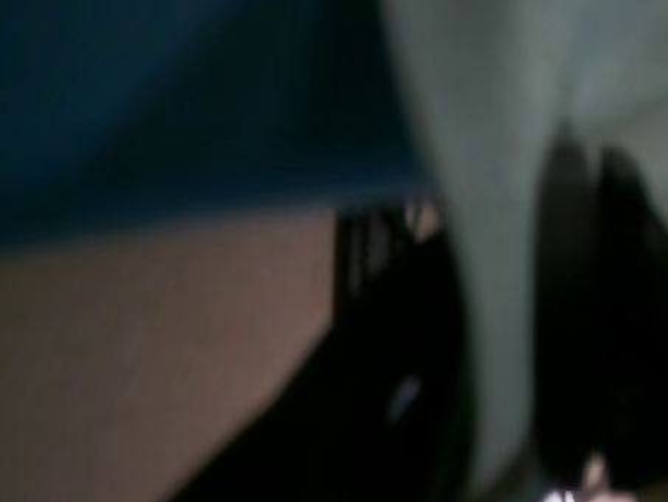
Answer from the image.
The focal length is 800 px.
the spot at (92, 207) camera distance (centimetres) ... 14
closer one (the spot at (62, 356), the spot at (186, 67)) ... spot at (186, 67)
lens-to-spot at (130, 27) distance (centimetres) ... 13
camera depth of the spot at (117, 468) (centimetres) ... 89
